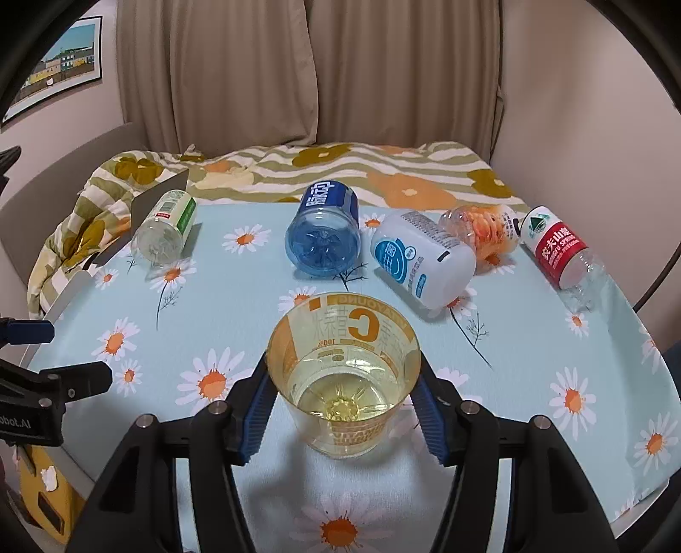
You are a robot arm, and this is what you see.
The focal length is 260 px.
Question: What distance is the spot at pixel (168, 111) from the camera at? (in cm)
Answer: Somewhere near 101.9 cm.

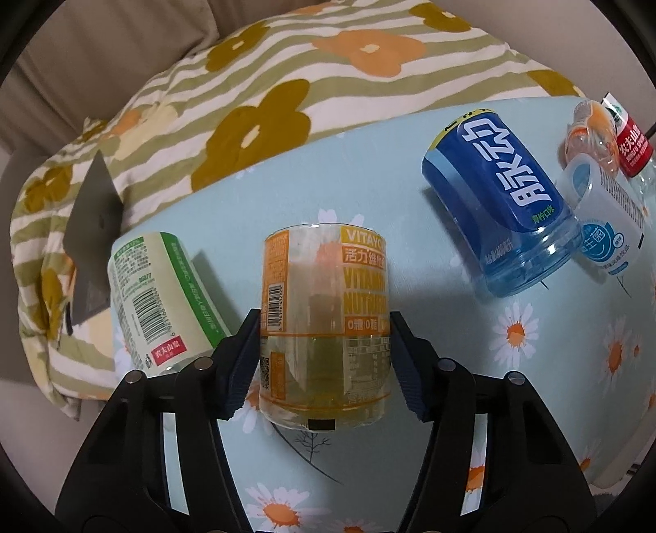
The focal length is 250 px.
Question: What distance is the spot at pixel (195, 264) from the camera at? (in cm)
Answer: Somewhere near 16.8 cm.

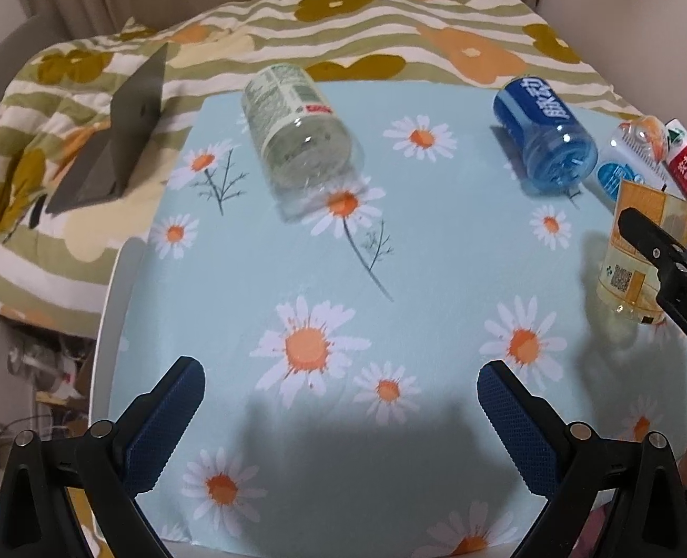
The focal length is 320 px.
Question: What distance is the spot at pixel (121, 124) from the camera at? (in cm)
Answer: Somewhere near 39.5 cm.

